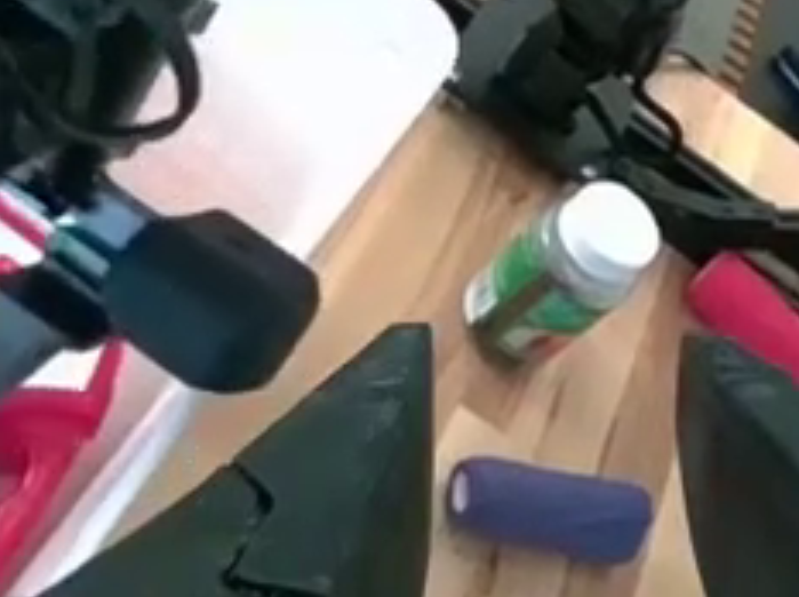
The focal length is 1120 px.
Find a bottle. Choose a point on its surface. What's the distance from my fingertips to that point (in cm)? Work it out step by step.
Where the fingertips would meet: pixel (574, 389), depth ≈ 11.0 cm
Bottle: pixel (567, 272), depth ≈ 57.0 cm
Forward = object depth - fingertip depth = 57.0 - 11.0 = 46.0 cm
Right of the fingertips ≈ 3.9 cm
Down from the fingertips ≈ 2.1 cm
Straight-line distance = √(forward² + right² + down²) = √(46.0² + 3.9² + 2.1²) = 46.2 cm
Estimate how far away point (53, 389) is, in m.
0.416
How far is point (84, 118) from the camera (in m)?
0.272
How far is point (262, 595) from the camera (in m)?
0.062
